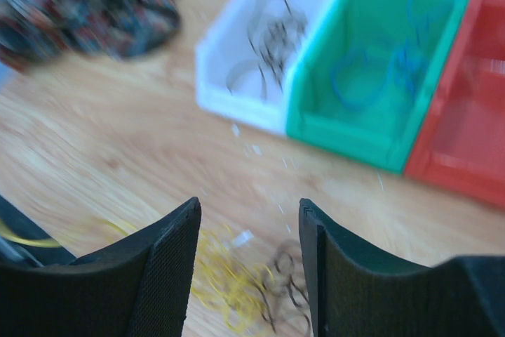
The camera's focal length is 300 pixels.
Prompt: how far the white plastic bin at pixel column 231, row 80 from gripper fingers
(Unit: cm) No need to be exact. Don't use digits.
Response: Twenty-eight centimetres.

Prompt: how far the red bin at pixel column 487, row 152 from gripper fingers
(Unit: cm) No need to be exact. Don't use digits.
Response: Twenty-eight centimetres.

